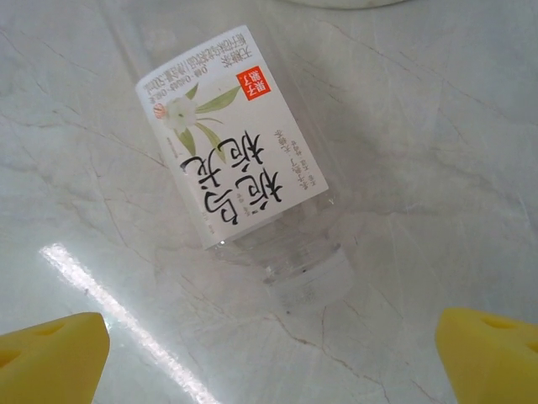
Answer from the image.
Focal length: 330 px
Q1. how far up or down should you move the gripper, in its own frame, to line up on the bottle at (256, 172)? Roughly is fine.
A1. Up 1 inch

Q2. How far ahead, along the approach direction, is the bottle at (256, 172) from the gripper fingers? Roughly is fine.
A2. Roughly 2 inches

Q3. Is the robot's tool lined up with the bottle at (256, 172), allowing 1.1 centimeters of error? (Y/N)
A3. N

